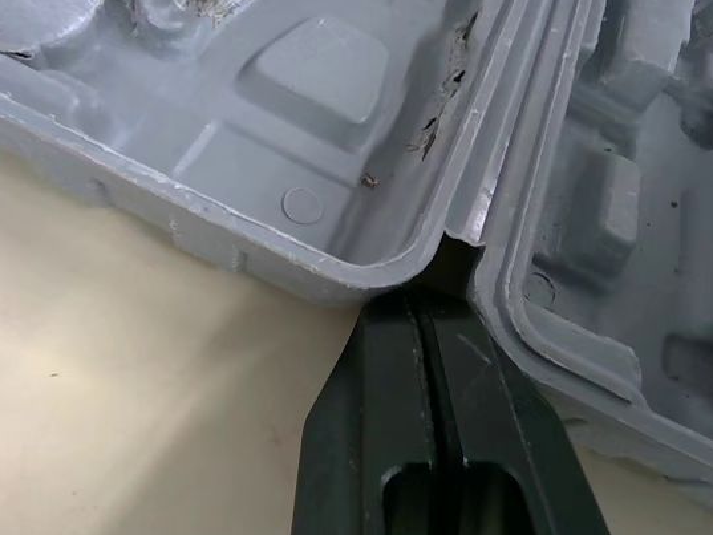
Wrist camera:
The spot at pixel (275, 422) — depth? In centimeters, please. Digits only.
9.0

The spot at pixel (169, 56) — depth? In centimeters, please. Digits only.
10.6

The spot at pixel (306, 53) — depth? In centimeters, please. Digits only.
11.0

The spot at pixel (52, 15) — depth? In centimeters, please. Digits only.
9.0

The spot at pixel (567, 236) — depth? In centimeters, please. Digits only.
11.2

